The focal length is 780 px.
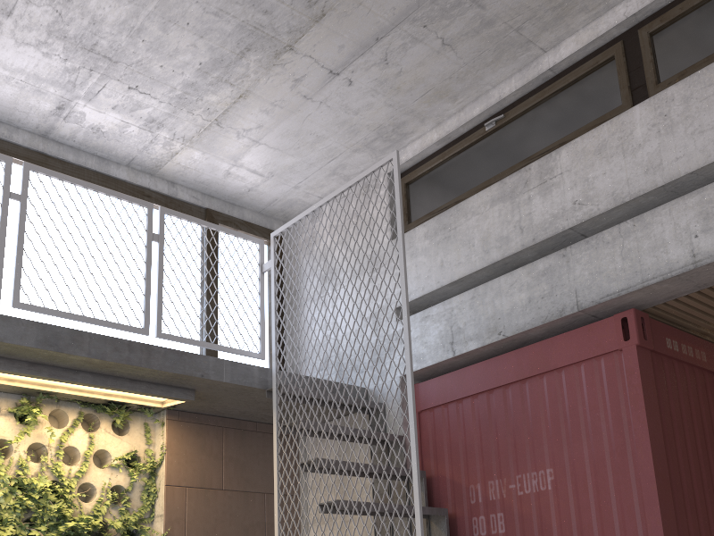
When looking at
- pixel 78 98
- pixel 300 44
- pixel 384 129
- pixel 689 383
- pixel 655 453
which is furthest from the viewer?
pixel 384 129

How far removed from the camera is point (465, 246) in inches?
224

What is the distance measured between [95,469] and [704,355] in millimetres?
4274

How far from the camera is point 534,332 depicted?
511cm

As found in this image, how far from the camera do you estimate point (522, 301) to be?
5152 millimetres

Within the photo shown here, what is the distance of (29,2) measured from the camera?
5.02 m

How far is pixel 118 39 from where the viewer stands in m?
5.33

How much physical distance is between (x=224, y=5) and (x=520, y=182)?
2.18m

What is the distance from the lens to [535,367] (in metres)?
5.04

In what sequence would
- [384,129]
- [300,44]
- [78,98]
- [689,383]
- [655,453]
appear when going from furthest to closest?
[384,129] → [78,98] → [300,44] → [689,383] → [655,453]

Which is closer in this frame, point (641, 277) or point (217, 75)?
point (641, 277)

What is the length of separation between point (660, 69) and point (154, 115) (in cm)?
349

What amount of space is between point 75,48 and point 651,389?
420 centimetres

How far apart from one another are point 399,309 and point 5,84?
10.4 feet

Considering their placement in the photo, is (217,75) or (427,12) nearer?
(427,12)

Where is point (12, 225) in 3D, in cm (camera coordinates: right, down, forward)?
(-248, -29, 580)

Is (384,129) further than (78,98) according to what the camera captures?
Yes

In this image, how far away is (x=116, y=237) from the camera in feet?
20.8

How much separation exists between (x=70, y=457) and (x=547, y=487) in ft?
11.1

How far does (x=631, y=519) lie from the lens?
14.0 feet

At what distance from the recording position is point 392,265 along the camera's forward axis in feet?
20.6

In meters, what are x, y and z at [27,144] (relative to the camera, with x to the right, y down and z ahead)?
(-2.45, -0.90, 6.10)

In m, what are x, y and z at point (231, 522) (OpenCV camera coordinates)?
(-0.97, 1.94, 5.80)
